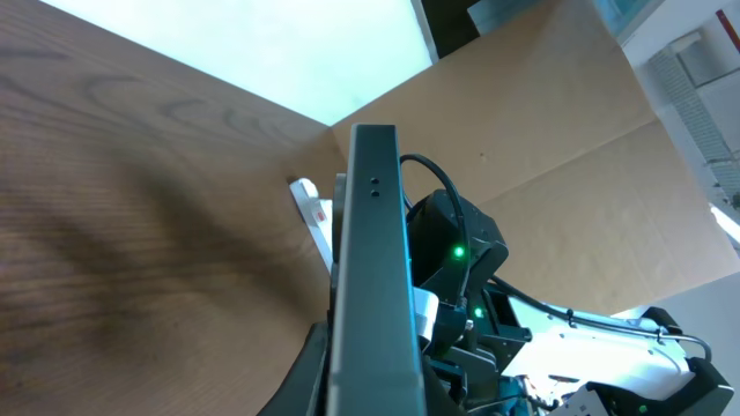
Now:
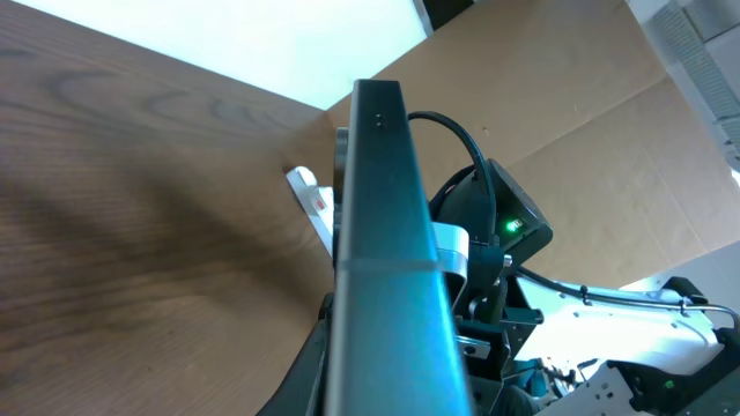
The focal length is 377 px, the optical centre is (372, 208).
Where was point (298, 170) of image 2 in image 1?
[302, 182]
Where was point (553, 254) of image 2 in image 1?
[541, 280]
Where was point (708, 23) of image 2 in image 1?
[700, 70]
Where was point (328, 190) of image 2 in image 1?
[329, 203]
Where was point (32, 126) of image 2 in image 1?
[66, 124]
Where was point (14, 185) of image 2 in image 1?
[47, 176]
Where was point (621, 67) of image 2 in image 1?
[613, 107]
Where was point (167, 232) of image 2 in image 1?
[177, 231]
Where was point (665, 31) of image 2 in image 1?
[659, 75]
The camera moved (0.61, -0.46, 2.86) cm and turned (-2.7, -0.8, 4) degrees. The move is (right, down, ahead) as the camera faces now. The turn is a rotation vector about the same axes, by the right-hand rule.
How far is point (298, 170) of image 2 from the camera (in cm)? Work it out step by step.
Match in image 1: (302, 182)
Lens distortion: small
Corrected for the turn = (302, 182) rotated by (2.7, 0.8, -4) degrees = (305, 169)
Shift in x = 305 − 298 = 7 px, too small to triangulate
Estimated depth ≈ 70.2 cm
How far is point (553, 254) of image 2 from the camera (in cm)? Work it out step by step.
Match in image 1: (541, 280)
Lens distortion: small
Corrected for the turn = (541, 280) rotated by (2.7, 0.8, -4) degrees = (550, 250)
Shift in y = 250 − 254 = -4 px, too small to triangulate
Estimated depth ≈ 97.2 cm
